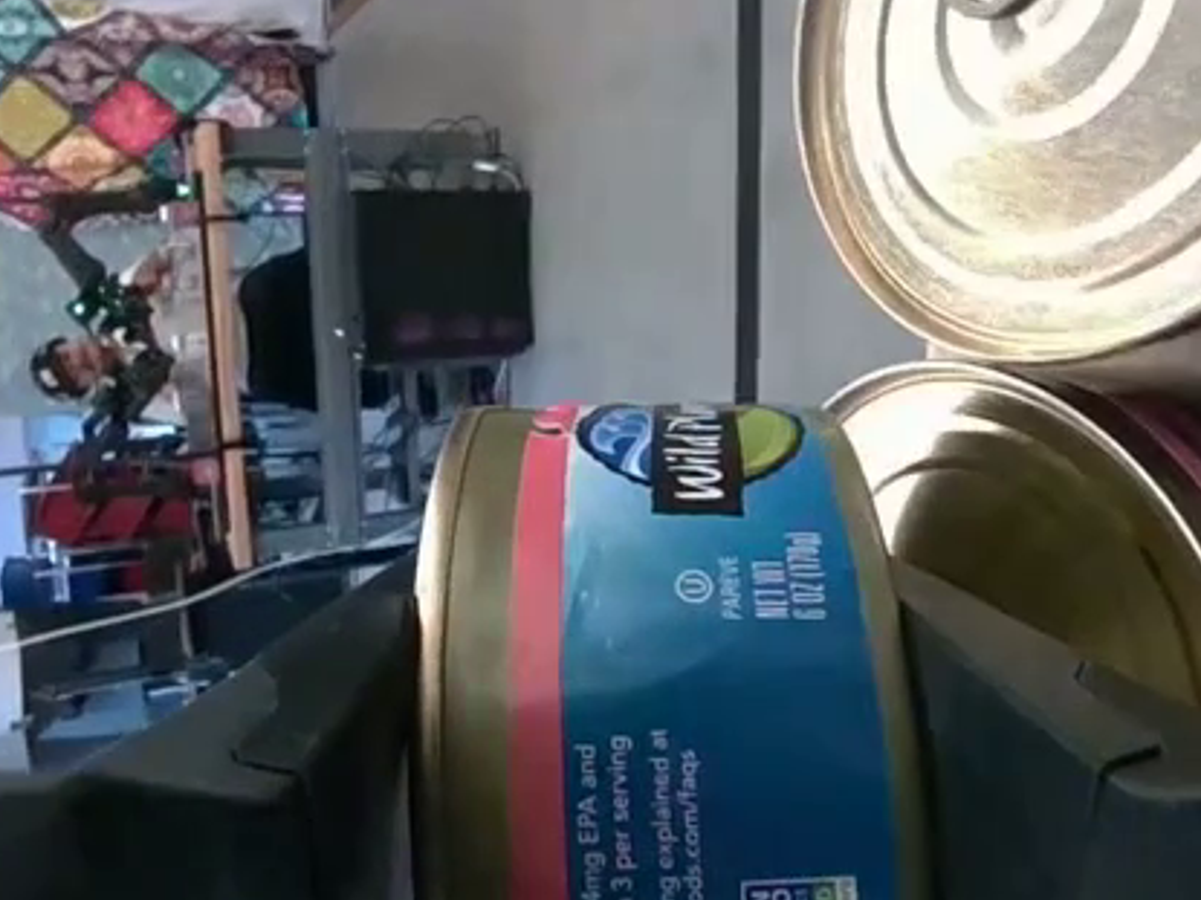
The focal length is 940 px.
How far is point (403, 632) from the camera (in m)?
0.084
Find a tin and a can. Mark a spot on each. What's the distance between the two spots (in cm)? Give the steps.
Tin: pixel (1109, 73), depth: about 11.0 cm
Can: pixel (664, 768), depth: about 7.8 cm
Offset across the image: about 9.0 cm
Depth offset = 11.0 - 7.8 = 3.2 cm
Straight-line distance = sqrt(offset across the image^2 + depth offset^2) = sqrt(9.0^2 + 3.2^2) = 9.6 cm
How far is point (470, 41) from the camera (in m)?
2.908
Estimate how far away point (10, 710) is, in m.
3.687
